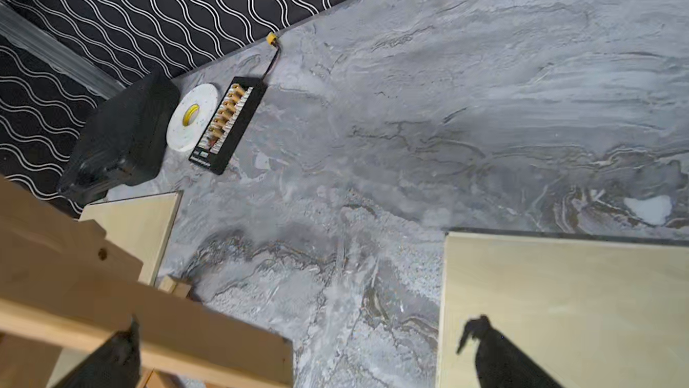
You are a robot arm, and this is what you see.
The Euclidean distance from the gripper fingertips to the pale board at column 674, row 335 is 22.5 centimeters.
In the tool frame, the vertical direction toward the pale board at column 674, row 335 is down.
